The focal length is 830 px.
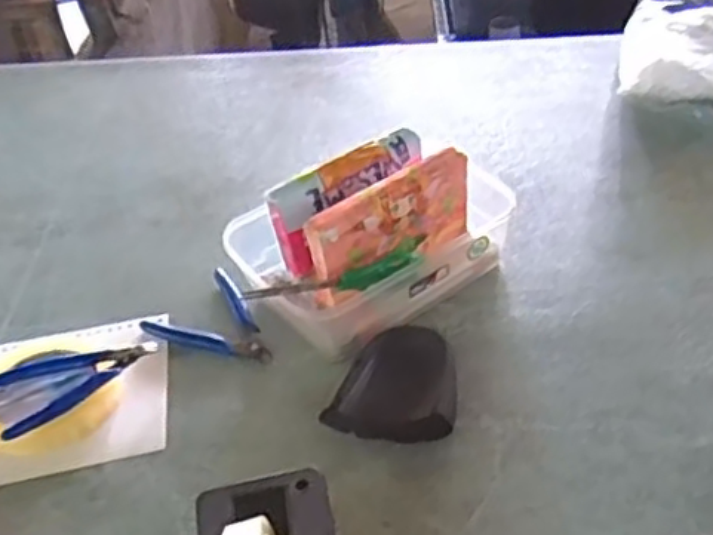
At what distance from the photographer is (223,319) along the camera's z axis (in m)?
0.771

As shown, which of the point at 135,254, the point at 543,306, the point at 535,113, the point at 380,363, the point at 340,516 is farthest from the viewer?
the point at 535,113

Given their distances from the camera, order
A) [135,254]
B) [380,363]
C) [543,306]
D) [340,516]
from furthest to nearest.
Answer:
[135,254] > [543,306] > [380,363] > [340,516]

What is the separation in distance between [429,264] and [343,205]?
0.313ft

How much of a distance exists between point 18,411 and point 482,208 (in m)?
0.421

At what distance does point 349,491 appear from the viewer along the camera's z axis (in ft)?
2.028

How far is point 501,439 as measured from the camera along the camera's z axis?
25.21 inches

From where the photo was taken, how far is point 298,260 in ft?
2.371

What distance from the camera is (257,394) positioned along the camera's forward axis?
70.2 centimetres

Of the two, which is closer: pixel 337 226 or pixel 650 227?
pixel 337 226

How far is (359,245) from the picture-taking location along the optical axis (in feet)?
2.269

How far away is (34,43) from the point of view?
2.260 m

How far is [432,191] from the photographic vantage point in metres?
0.707

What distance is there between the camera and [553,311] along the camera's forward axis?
2.398 ft

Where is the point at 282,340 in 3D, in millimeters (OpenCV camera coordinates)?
(-60, 63, 739)

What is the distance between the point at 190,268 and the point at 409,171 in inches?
10.07

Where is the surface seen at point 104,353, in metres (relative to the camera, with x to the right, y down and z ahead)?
(-0.200, 0.072, 0.735)

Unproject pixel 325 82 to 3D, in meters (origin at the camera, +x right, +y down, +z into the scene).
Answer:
(-0.033, -0.233, 1.089)

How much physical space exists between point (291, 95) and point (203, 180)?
0.609 ft

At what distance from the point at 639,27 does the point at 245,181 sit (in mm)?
547

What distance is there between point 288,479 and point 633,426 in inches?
10.94

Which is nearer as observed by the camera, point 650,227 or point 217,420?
point 217,420
